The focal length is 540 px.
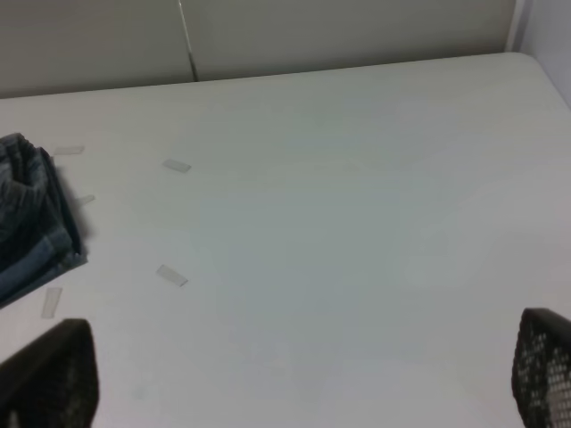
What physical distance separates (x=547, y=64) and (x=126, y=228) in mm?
509

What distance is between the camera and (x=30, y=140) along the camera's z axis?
62.6 centimetres

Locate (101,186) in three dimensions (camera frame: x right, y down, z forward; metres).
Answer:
(-0.193, -0.030, 0.565)

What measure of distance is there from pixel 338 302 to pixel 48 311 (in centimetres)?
24.5

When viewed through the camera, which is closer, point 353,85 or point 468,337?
point 468,337

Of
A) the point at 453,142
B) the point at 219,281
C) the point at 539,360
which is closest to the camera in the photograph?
the point at 539,360

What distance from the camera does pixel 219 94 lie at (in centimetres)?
66.7

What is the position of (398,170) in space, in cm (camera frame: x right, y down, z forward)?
(11.2, -4.5, 55.1)

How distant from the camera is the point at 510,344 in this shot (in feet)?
1.359

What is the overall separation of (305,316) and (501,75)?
0.401 metres

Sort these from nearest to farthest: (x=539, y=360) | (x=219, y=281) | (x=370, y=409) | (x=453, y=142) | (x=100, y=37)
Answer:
1. (x=539, y=360)
2. (x=370, y=409)
3. (x=219, y=281)
4. (x=453, y=142)
5. (x=100, y=37)

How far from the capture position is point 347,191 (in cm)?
53.6

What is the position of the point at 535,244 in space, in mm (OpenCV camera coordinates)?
(215, 26, 476)

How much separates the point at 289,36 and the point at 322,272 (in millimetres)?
344

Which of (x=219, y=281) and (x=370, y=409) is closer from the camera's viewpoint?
(x=370, y=409)

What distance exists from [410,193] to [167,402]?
11.44 inches

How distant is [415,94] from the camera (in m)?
0.636

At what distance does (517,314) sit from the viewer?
0.432m

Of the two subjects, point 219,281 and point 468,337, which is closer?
point 468,337

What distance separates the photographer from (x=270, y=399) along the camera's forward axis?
0.398 meters

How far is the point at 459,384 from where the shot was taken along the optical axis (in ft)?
1.300

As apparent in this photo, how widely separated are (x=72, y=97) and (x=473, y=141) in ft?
1.574

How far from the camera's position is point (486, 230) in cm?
49.1
